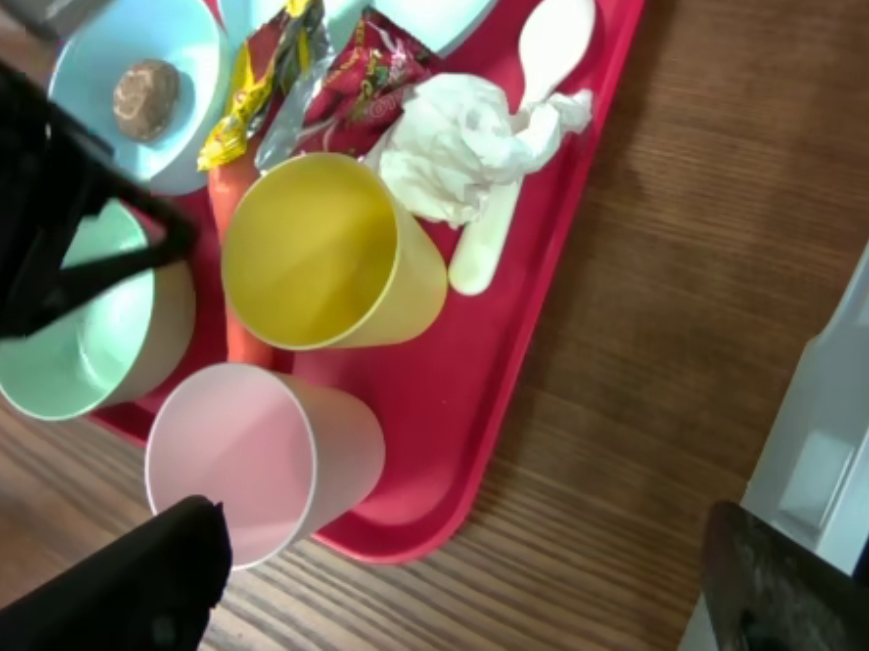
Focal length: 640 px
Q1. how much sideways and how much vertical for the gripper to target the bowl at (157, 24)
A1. left by 6.8 in and up by 2.5 in

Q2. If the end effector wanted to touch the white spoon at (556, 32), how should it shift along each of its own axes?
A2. right by 1.8 in, up by 2.4 in and forward by 10.0 in

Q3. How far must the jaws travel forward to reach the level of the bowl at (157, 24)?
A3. 12.4 in

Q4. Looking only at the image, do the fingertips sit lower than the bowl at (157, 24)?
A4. yes

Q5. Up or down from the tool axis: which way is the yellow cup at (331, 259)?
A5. down

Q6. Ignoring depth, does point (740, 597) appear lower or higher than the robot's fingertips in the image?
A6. lower

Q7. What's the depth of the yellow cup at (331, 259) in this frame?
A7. 11.6 in

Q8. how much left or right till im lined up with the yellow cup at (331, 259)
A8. left by 2.3 in

